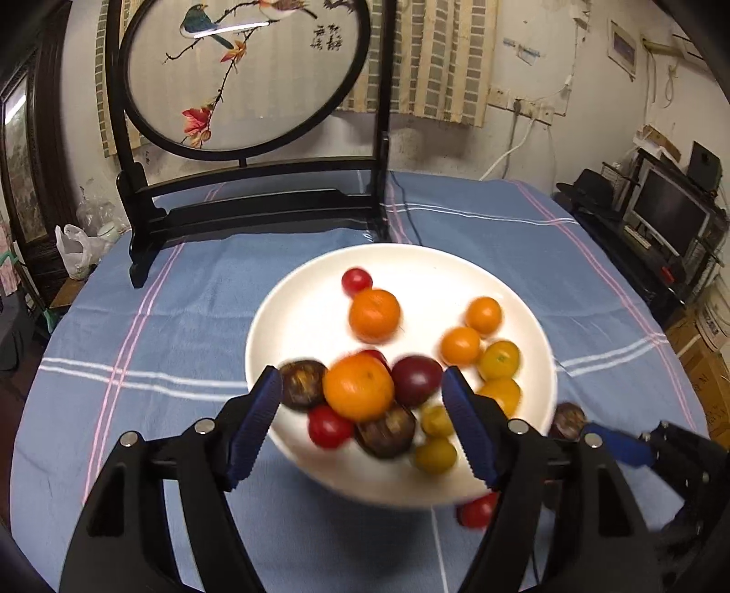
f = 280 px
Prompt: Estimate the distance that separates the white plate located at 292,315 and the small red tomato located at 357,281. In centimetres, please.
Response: about 7.0cm

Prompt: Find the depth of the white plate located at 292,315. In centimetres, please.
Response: about 24.9cm

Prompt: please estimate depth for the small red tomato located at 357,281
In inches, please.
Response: about 10.6in

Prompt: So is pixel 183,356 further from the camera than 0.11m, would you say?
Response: yes

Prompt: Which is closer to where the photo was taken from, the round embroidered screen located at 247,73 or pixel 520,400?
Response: pixel 520,400

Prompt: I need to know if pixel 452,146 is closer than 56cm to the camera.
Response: no

